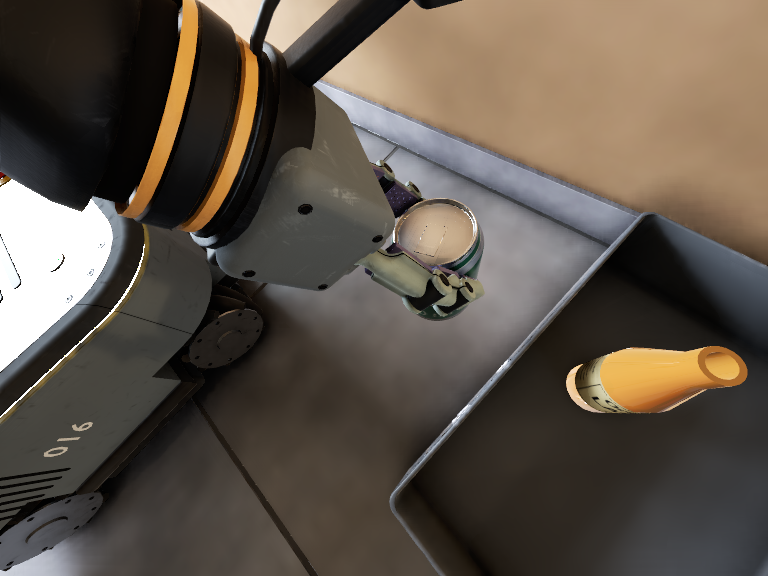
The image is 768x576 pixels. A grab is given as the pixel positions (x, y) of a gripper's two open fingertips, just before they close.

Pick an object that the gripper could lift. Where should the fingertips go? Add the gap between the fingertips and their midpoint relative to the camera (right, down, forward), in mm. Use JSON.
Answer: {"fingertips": [[655, 340], [696, 411]], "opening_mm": 53, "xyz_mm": [220, 65, 221]}

